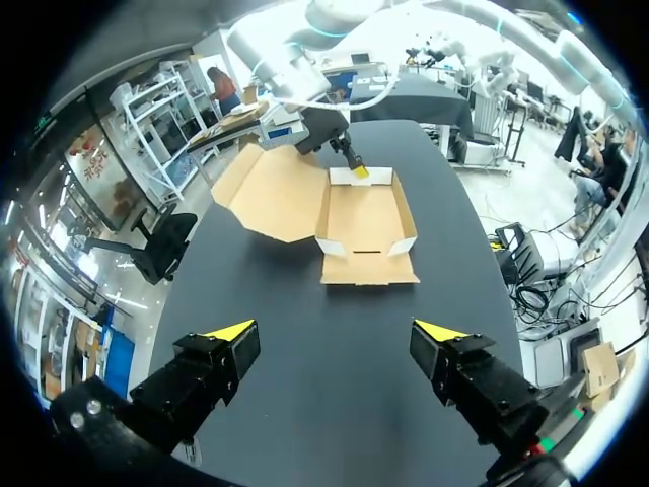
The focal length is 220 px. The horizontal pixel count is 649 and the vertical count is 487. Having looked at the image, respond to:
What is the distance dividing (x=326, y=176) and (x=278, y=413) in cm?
44.3

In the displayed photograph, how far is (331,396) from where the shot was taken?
239 mm

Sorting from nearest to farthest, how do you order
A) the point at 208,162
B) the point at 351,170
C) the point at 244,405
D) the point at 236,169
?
the point at 244,405
the point at 236,169
the point at 351,170
the point at 208,162

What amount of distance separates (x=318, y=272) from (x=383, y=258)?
0.364 ft

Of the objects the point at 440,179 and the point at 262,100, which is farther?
the point at 262,100

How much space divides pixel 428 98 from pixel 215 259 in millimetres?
1290

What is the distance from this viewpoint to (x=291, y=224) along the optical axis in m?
0.333

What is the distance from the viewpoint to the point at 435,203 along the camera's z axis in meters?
0.401

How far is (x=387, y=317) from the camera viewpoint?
0.291m

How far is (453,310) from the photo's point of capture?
27.1cm

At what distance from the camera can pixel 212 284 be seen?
0.395m

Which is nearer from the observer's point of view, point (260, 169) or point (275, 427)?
point (275, 427)

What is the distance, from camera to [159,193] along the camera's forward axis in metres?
2.177

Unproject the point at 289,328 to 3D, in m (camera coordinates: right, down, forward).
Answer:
(-0.069, 0.119, 0.310)

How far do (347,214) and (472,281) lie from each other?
25.8 centimetres

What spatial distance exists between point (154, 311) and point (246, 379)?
181.9 centimetres

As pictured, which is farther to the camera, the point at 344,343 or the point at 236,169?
the point at 236,169

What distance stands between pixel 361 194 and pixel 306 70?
10.93 inches

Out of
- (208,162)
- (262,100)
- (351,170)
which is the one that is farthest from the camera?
(208,162)

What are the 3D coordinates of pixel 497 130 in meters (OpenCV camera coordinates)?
(1.530, -1.134, 1.310)

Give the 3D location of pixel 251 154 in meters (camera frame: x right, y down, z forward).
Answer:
(-0.155, -0.182, 0.353)

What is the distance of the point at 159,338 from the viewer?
0.336 meters

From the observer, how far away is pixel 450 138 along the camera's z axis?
1.432 metres
